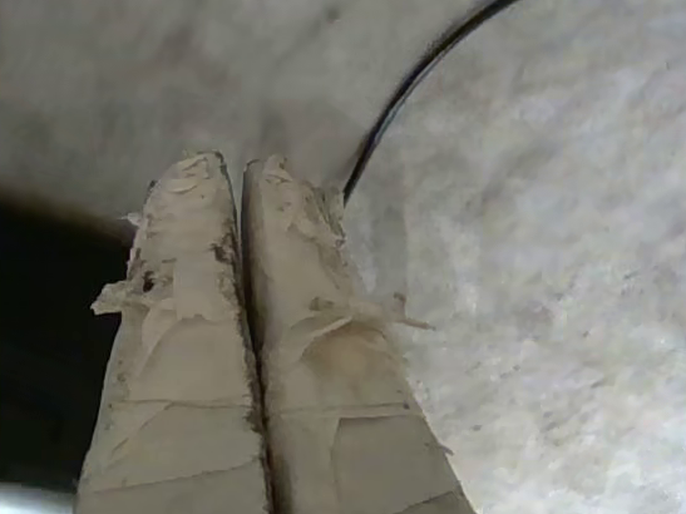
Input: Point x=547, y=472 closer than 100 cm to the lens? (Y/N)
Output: Y
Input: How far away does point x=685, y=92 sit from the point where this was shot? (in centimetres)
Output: ~46.4 cm
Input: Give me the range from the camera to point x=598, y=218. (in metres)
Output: ~0.522 m
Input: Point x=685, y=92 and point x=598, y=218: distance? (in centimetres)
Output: ~9.0 cm
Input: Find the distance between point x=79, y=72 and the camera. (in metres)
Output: ~0.422 m
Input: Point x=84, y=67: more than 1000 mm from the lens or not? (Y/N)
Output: N
